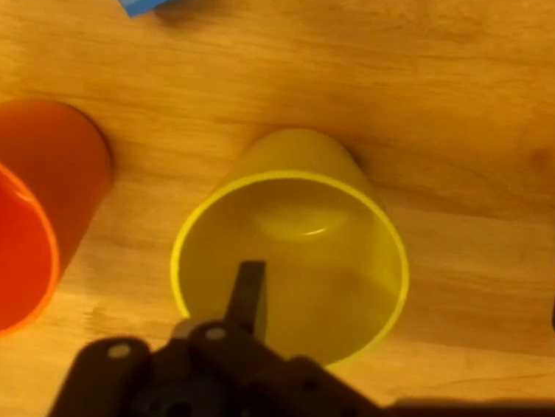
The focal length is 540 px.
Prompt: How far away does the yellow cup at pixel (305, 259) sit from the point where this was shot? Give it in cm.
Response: 23.9 cm

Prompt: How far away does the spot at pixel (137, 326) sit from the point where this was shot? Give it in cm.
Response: 29.5 cm

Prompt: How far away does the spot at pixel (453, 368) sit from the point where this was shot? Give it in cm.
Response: 29.2 cm

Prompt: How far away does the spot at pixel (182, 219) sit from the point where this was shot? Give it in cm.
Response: 26.6 cm

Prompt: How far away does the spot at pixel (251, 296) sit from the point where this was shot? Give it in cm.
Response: 13.4 cm

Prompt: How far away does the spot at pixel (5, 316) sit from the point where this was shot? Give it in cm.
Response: 19.8 cm

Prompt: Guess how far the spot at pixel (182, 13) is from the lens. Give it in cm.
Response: 22.6 cm

